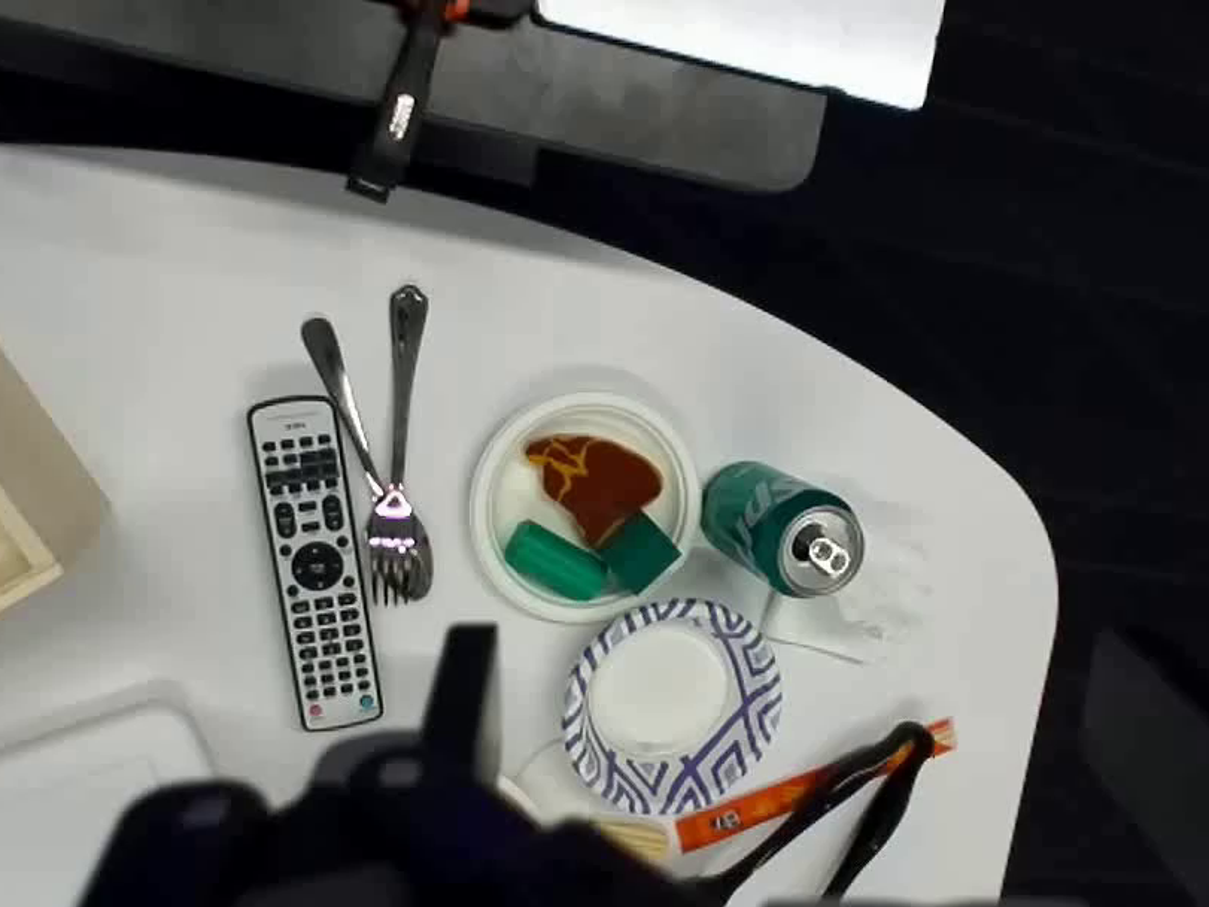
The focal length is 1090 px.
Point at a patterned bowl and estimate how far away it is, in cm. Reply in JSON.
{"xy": [673, 691], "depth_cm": 74.9}
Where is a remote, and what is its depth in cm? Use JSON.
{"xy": [295, 422], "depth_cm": 62.8}
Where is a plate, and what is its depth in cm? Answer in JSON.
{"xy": [594, 412], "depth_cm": 68.5}
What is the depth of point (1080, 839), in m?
1.931
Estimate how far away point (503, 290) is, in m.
0.662
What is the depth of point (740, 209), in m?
1.493
